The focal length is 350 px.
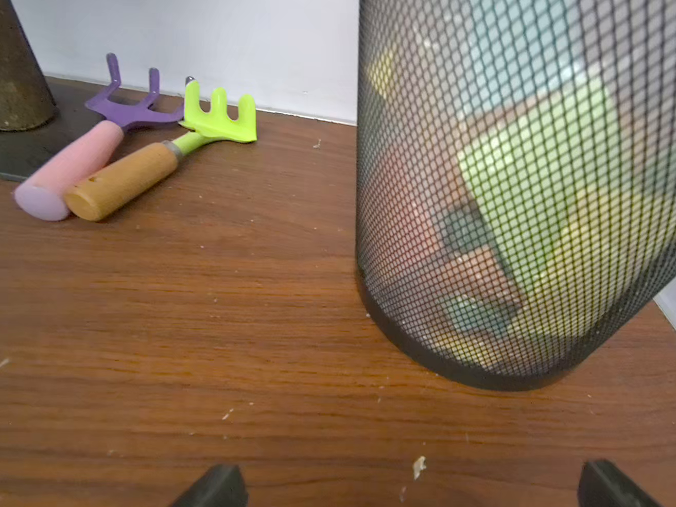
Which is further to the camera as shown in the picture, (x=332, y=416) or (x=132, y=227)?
(x=132, y=227)

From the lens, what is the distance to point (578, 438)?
0.18 metres

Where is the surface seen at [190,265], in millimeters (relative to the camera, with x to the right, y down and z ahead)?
(-102, 9, 269)

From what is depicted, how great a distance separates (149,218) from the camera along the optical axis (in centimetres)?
30.4

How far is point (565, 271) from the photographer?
13.6 centimetres

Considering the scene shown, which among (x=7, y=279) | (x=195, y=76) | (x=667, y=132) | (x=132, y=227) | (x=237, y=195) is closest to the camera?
(x=667, y=132)

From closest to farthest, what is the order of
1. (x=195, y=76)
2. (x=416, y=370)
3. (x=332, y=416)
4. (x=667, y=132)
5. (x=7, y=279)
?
(x=667, y=132) → (x=332, y=416) → (x=416, y=370) → (x=7, y=279) → (x=195, y=76)

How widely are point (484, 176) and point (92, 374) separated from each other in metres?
0.22

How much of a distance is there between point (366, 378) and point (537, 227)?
0.419 ft

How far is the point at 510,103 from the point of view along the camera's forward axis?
0.11 meters

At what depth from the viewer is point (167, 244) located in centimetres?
28.3

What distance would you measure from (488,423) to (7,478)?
0.23 meters

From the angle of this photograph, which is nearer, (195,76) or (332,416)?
(332,416)

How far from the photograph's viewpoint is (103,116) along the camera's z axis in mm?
397

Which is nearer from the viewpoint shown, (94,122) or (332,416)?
(332,416)

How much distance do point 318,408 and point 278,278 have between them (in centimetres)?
10.1

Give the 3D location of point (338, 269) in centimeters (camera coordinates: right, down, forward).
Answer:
(0.3, 1.2, 27.4)

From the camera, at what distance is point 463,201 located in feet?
0.46

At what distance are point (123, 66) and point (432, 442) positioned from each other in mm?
500

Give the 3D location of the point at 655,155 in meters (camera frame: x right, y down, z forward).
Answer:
(0.104, -0.030, 0.100)

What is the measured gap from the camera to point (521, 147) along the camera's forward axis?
11.7cm

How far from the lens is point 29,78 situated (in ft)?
1.15

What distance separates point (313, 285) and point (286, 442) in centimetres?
10.6
